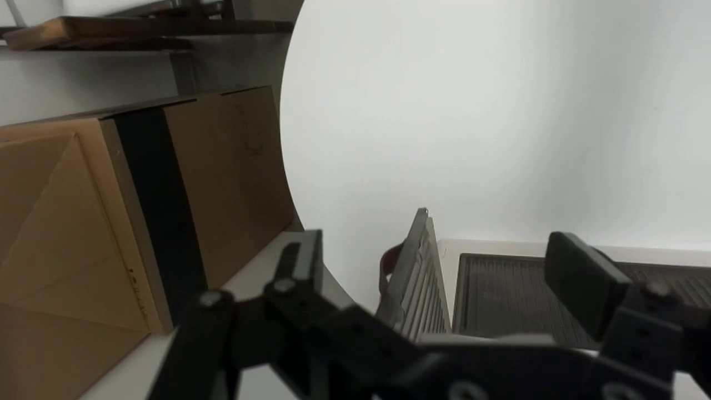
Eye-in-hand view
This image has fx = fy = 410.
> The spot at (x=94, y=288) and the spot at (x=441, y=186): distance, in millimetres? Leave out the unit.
788
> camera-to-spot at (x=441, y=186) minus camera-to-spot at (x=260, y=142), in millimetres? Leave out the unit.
-683
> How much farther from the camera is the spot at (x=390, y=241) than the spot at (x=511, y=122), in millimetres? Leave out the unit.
137
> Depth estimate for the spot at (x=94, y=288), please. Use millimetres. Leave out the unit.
906
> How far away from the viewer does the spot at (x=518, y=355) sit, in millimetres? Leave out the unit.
93
